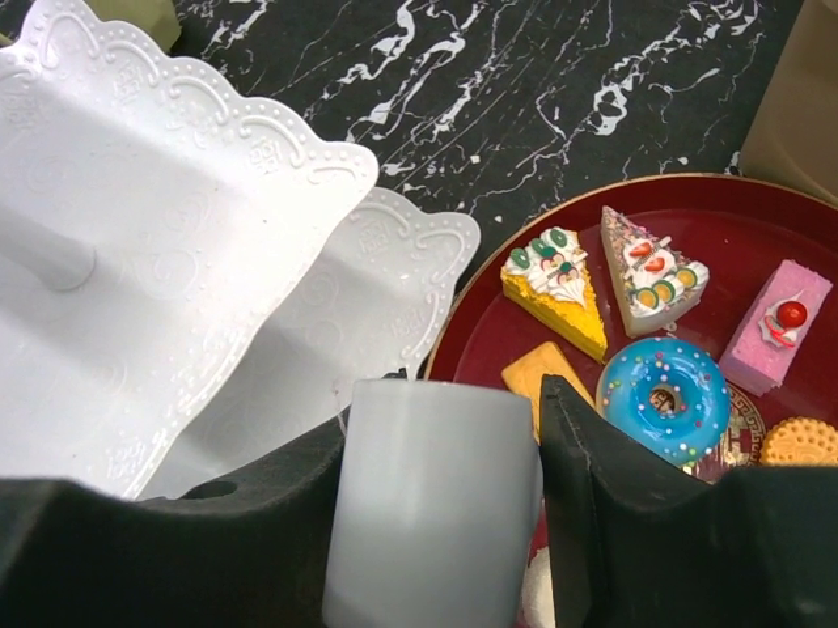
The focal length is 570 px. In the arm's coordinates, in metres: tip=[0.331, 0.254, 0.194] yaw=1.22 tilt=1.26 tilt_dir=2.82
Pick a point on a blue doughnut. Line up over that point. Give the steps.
Blue doughnut: at (664, 365)
Going straight down, the gripper lands at: (518, 469)
Gap right in the picture ≈ 0.079 m
Gap up in the picture ≈ 0.046 m
Picture right, in the arm's axes = (cos(yaw), sin(yaw)) = (cos(1.22), sin(1.22)) = (0.344, 0.939)
Picture up, in the arm's axes = (-sin(yaw), cos(yaw)) = (-0.939, 0.344)
Move = gap right * picture right + gap up * picture up = 0.079 * (0.344, 0.939) + 0.046 * (-0.939, 0.344) = (-0.016, 0.090) m
Goal = tip + move = (0.331, 0.254) + (-0.016, 0.090) = (0.315, 0.344) m
Length of the move = sqrt((-0.016)^2 + 0.090^2) = 0.091 m
Lined up already (within 0.02 m)? 0.091 >= 0.02, so no
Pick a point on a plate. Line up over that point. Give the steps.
Plate: at (109, 143)
Going straight down, the gripper lands at: (518, 469)
Gap right in the picture ≈ -0.163 m
Gap up in the picture ≈ 0.123 m
Picture right, in the arm's axes = (cos(yaw), sin(yaw)) = (cos(1.22), sin(1.22)) = (0.344, 0.939)
Picture up, in the arm's axes = (-sin(yaw), cos(yaw)) = (-0.939, 0.344)
Move = gap right * picture right + gap up * picture up = -0.163 * (0.344, 0.939) + 0.123 * (-0.939, 0.344) = (-0.172, -0.111) m
Goal = tip + move = (0.331, 0.254) + (-0.172, -0.111) = (0.159, 0.143) m
Length of the move = sqrt((-0.172)^2 + (-0.111)^2) = 0.205 m
Lined up already (within 0.02 m)? 0.205 >= 0.02, so no
